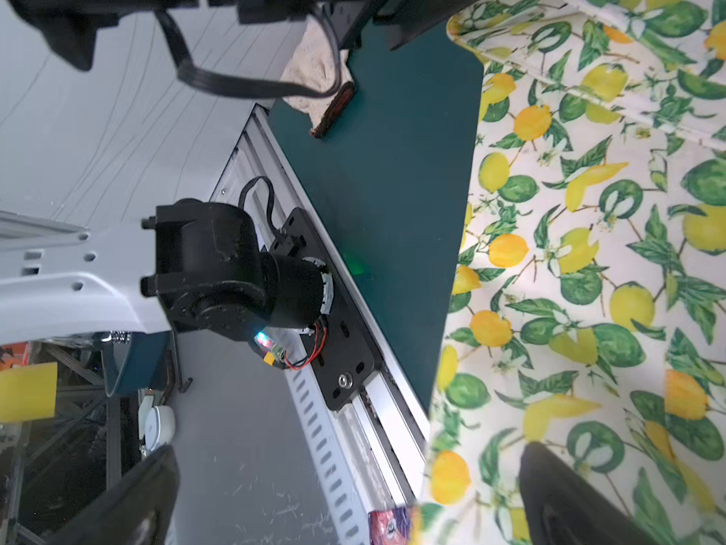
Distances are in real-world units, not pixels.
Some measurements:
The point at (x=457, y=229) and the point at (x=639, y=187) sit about 10 cm from each other.
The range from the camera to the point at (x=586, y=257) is 20 cm.
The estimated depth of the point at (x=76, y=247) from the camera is 20 cm.
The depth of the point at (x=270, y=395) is 37 cm.
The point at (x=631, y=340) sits 18 cm from the camera.
